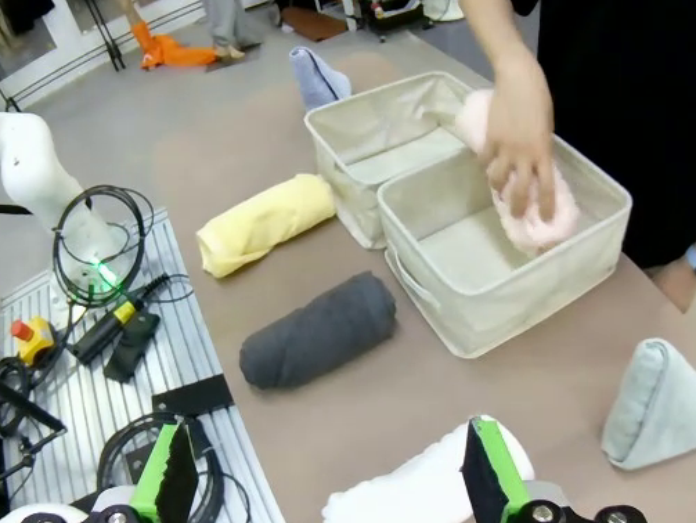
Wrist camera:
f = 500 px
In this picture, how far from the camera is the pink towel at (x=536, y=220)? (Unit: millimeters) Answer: approximately 602 millimeters
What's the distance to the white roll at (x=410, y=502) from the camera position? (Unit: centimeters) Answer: approximately 45.8 centimeters
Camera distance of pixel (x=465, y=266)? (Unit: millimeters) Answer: approximately 715 millimeters
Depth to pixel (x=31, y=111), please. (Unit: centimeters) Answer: approximately 348.4 centimeters
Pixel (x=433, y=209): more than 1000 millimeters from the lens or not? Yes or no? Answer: no
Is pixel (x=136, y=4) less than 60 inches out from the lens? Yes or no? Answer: no
